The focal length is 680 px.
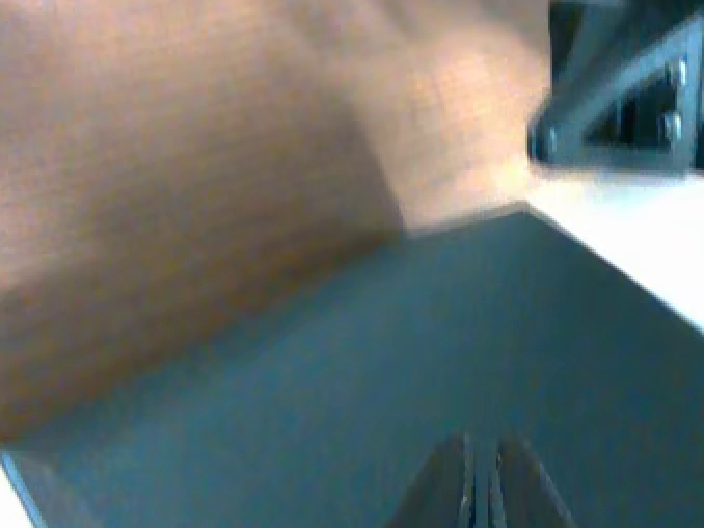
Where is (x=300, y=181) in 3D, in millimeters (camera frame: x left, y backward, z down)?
(23, -326, -39)

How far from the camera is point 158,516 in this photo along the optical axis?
0.624 ft

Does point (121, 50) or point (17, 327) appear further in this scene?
point (121, 50)

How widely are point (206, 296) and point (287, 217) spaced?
2.06 inches

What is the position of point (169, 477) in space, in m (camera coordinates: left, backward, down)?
(0.048, -0.198, 0.058)

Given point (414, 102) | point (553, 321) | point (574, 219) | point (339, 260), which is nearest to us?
point (553, 321)

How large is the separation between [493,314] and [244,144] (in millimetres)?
138

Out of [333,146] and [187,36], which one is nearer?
[187,36]

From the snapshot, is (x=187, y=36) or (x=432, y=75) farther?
(x=432, y=75)

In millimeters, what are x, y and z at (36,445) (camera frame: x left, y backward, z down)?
(95, -230, 55)

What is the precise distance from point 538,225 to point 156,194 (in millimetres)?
160

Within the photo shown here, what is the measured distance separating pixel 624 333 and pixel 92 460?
0.177 metres

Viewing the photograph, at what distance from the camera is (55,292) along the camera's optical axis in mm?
265

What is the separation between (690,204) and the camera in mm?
546

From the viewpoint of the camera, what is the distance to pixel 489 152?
40.4 cm

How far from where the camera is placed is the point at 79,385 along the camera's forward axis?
0.266 meters

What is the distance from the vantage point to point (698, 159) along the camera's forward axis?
0.245 meters

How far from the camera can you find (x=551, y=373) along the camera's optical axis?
9.02 inches

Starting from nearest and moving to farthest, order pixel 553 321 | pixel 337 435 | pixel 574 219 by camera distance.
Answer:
pixel 337 435 → pixel 553 321 → pixel 574 219

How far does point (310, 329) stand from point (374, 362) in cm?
2.6

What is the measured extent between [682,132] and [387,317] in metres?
0.131

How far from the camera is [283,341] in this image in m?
0.237

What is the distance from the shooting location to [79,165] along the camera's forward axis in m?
0.273
